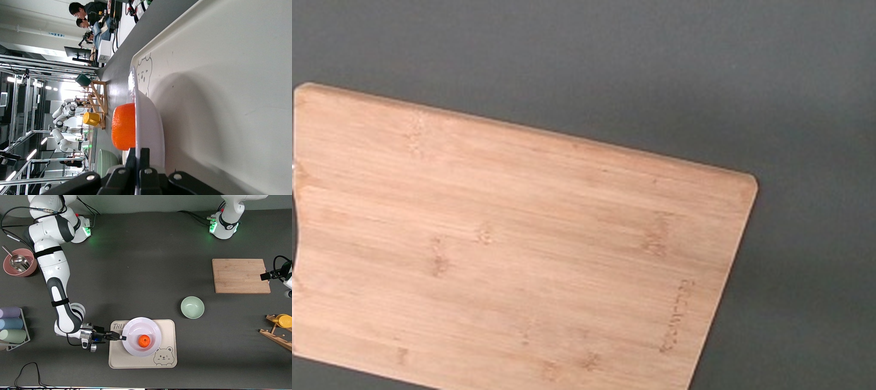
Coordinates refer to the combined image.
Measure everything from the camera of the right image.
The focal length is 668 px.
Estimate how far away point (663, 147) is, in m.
0.466
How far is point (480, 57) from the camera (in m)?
0.456
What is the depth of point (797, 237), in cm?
48.1
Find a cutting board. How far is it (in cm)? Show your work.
Location: (495, 258)
Opposite edges: (296, 218), (714, 309)
Size in the image = sqrt((714 - 296)^2 + (309 - 218)^2) = 428 px
Actual size: about 32.6 cm
Distance from the camera = focal length * actual size / size in the image = 668 * 32.6 / 428 = 50.9 cm
